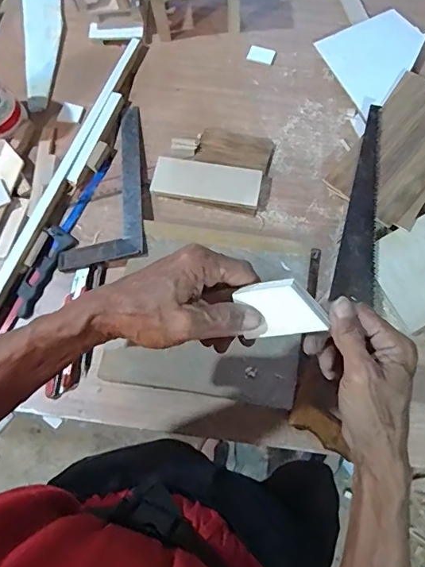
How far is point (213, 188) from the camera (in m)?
0.630
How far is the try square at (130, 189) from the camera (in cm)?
63.4
